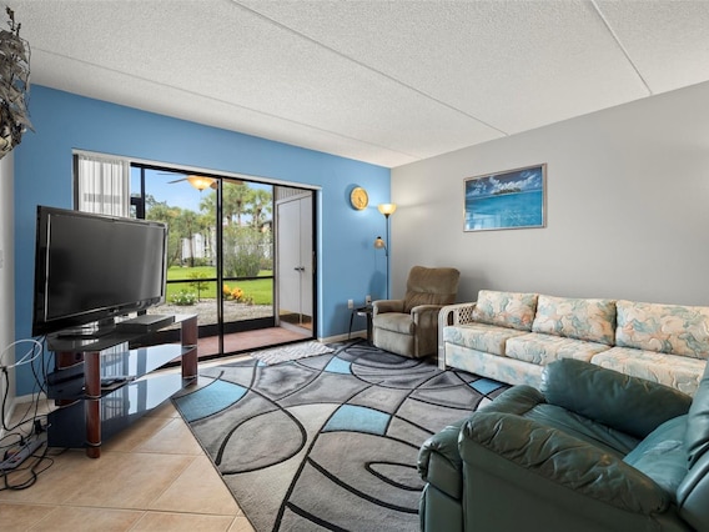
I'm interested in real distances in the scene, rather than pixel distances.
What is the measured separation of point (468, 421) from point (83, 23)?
2.93 metres

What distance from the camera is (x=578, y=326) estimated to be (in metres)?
3.03

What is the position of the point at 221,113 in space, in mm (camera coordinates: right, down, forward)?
(-1252, -1444, 3409)

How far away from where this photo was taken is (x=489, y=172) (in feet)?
13.6

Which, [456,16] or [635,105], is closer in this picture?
[456,16]

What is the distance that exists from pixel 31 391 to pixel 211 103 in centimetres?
275

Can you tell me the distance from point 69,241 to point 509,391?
263 centimetres

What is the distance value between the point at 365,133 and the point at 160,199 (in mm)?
2256

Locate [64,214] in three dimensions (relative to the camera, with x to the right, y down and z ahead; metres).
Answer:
(-1.71, -0.31, 2.15)

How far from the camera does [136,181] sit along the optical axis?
11.5ft

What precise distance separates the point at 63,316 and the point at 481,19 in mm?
2999

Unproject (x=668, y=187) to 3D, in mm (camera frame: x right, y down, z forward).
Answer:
(2606, -648, 2932)

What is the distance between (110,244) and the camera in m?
2.48

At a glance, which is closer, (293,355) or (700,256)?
(700,256)

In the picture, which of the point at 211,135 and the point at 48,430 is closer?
the point at 48,430

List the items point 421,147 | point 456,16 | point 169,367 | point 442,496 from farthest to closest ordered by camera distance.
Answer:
point 421,147 > point 169,367 > point 456,16 > point 442,496

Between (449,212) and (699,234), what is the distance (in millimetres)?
2384

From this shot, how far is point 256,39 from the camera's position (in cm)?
228

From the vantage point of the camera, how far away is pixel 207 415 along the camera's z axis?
2608 mm

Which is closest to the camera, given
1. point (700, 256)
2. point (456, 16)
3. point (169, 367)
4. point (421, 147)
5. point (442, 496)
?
point (442, 496)

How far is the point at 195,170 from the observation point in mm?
3719

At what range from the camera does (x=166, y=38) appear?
7.48 feet

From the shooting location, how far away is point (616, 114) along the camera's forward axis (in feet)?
10.4
